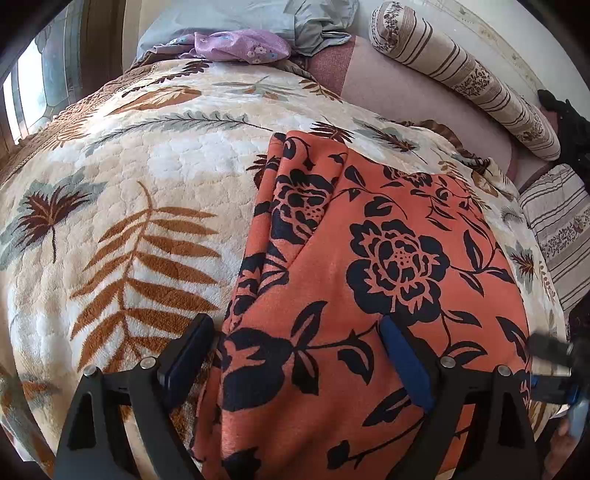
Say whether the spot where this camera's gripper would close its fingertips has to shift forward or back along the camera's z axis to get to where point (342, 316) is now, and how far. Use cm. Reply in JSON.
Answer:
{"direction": "back", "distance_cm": 3.7}

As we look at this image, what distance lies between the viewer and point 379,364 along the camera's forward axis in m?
0.08

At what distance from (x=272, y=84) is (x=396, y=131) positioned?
278 mm

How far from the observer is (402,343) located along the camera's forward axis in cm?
7.9

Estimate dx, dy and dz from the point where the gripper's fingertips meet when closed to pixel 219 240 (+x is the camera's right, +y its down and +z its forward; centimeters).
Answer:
(-5.1, -4.4, 1.8)

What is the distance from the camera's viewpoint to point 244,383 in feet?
0.22

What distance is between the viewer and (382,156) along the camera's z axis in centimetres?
29.2

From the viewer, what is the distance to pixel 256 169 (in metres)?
0.20

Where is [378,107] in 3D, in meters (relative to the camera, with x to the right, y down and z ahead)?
(0.214, -0.371, 0.458)

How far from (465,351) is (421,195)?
13.1 centimetres

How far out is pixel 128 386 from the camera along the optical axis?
0.05 metres

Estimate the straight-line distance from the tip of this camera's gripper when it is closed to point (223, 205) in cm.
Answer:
9.9

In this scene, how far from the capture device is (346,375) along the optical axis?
0.08 m

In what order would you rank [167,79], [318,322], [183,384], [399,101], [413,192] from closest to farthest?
[183,384]
[318,322]
[413,192]
[167,79]
[399,101]

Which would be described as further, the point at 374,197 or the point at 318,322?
the point at 374,197

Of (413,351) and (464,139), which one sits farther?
(464,139)

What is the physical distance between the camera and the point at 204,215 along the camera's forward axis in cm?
15.7

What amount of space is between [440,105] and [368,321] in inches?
25.18

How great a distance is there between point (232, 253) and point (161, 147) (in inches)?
6.33

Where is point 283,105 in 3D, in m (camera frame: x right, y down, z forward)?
(-0.016, -0.233, 0.300)

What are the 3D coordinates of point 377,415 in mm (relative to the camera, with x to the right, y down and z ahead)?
(34, 66, 71)

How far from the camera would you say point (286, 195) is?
127mm

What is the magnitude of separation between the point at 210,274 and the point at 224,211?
0.06 metres

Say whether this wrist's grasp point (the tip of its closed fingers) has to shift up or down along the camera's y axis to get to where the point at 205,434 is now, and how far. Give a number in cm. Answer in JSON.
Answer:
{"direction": "down", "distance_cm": 4.0}

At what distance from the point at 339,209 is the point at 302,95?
380mm

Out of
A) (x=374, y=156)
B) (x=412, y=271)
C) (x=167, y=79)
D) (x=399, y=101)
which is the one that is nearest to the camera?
(x=412, y=271)

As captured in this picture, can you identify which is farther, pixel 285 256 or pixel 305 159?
pixel 305 159
